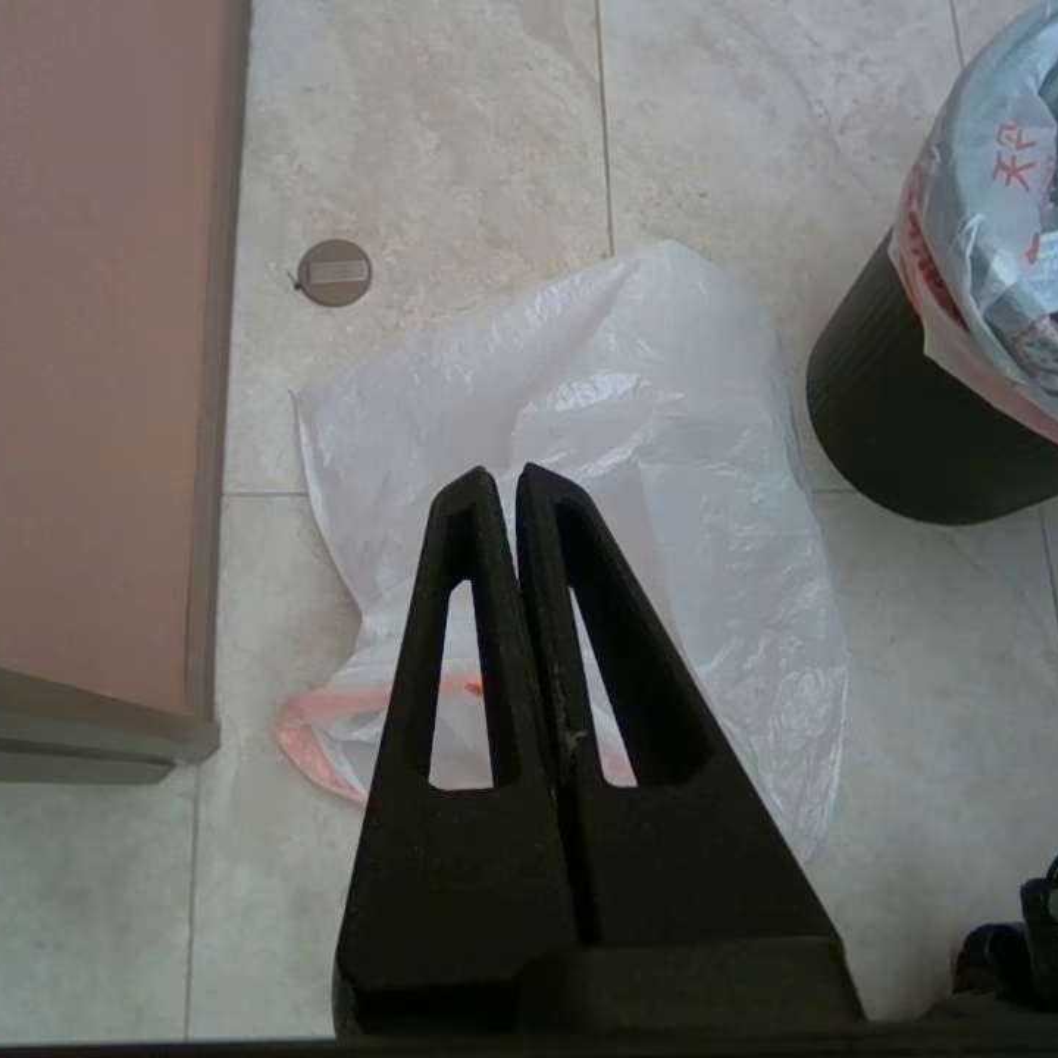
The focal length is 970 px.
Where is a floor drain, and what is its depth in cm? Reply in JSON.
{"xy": [334, 269], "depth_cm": 77.9}
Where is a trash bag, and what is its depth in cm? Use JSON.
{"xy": [601, 379], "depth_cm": 58.5}
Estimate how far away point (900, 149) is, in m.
0.817
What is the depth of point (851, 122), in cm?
82.4
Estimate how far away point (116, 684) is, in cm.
49.1
